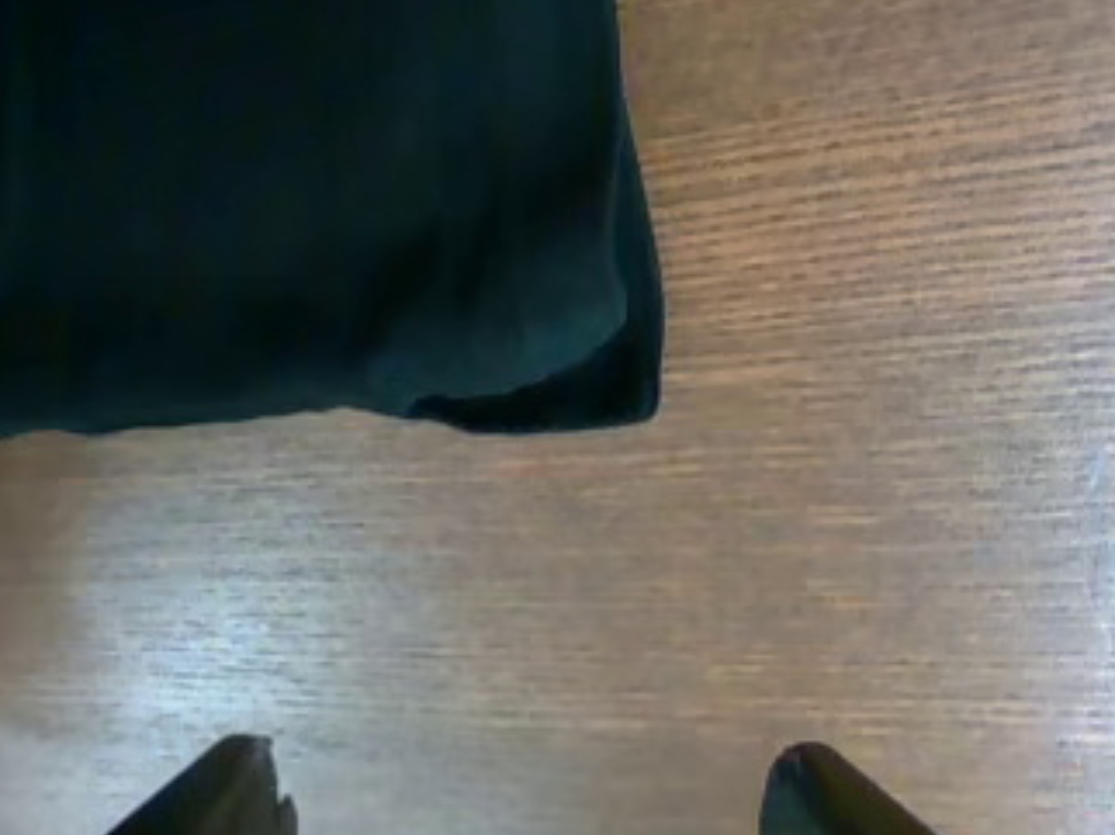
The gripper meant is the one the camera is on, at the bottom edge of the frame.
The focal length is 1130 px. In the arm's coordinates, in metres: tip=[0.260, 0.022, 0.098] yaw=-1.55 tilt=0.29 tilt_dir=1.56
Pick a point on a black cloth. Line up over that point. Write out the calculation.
Black cloth: pixel (19, 95)
Going straight down, the gripper lands at: (705, 341)
Gap right in the image ≈ -0.123 m
Gap up in the image ≈ 0.036 m
Image right, in the arm's axes = (cos(yaw), sin(yaw)) = (cos(-1.55), sin(-1.55)) = (0.021, -1.000)
Image up, in the arm's axes = (-sin(yaw), cos(yaw)) = (1.000, 0.021)
Move = gap right × image right + gap up × image up = -0.123 × (0.021, -1.000) + 0.036 × (1.000, 0.021) = (0.033, 0.124) m
Target = tip + move = (0.260, 0.022) + (0.033, 0.124) = (0.293, 0.146) m
Length of the move = √(0.033² + 0.124²) = 0.128 m
Lined up before the move (within 0.02 m)? 0.128 ≥ 0.02, so no
